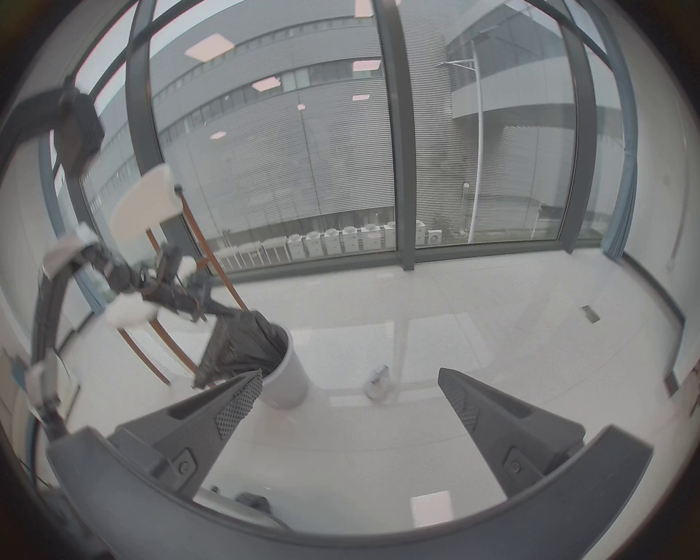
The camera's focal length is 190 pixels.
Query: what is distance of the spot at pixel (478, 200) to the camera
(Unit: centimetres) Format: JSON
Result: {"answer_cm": 97.4}
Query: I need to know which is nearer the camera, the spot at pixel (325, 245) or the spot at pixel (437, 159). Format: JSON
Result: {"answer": "spot at pixel (437, 159)"}
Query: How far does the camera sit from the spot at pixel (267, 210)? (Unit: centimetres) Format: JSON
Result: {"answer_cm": 104.7}
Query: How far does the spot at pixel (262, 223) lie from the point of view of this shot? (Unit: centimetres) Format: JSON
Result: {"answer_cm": 109.5}
